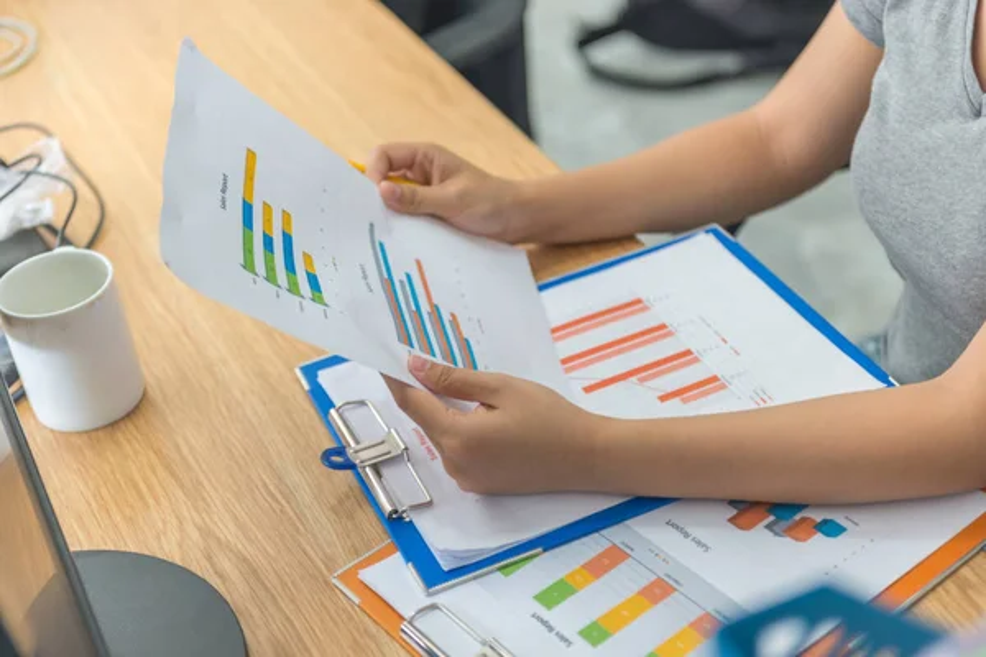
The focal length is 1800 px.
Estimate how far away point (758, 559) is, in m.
1.052
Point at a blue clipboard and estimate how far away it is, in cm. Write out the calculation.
Pixel: (598, 518)
Edges: (391, 532), (806, 306)
Size in the image = √((806 - 391)² + (532 - 306)²) = 473 px
True size ≈ 27.9 cm
Distance = focal length × true size / size in the image = 1800 × 27.9 / 473 = 106.2 cm
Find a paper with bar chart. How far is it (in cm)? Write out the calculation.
Pixel: (332, 247)
Edges: (168, 148), (566, 385)
Size in the image = √((566 - 168)² + (385 - 148)²) = 463 px
True size ≈ 28.2 cm
Distance = focal length × true size / size in the image = 1800 × 28.2 / 463 = 109.6 cm
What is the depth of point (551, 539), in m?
1.066
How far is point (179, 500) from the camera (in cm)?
111.0
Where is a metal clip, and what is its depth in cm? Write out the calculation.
Pixel: (377, 457)
Edges: (342, 404), (408, 518)
Size in the image = √((408 - 342)² + (518 - 404)²) = 132 px
True size ≈ 8.1 cm
Distance = focal length × true size / size in the image = 1800 × 8.1 / 132 = 110.5 cm
